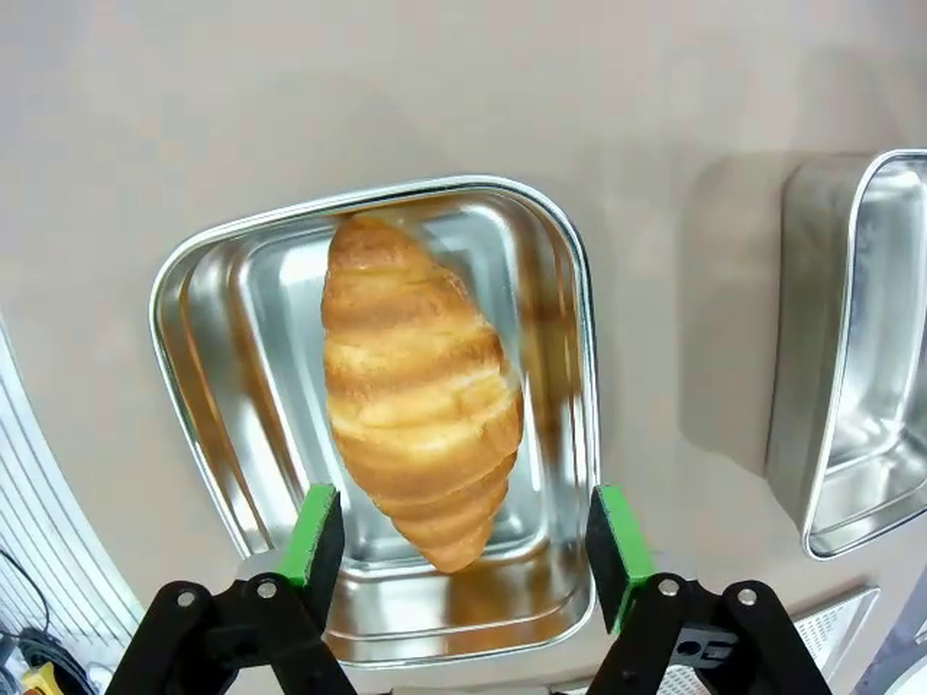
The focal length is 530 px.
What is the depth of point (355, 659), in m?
0.194
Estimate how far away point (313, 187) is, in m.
0.179
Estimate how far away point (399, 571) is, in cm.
23.3
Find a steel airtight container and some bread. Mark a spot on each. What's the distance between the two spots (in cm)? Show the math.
Steel airtight container: pixel (377, 196), depth ≈ 12.6 cm
Bread: pixel (417, 384), depth ≈ 16.0 cm
Offset across the image ≈ 4.9 cm
Depth offset = 16.0 − 12.6 = 3.4 cm
Total distance = √(offset across the image² + depth offset²) = √(4.9² + 3.4²) = 6.0 cm
